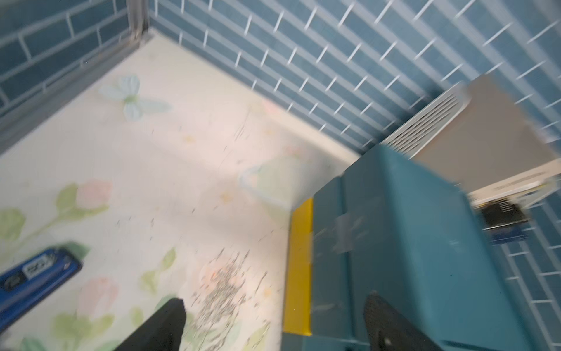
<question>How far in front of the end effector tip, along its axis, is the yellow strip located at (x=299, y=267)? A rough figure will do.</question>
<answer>~17 centimeters</answer>
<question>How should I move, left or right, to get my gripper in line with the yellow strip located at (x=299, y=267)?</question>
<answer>right</answer>
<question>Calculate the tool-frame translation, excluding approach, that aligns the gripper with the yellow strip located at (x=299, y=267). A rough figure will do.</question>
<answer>right: 4 centimeters; down: 17 centimeters</answer>
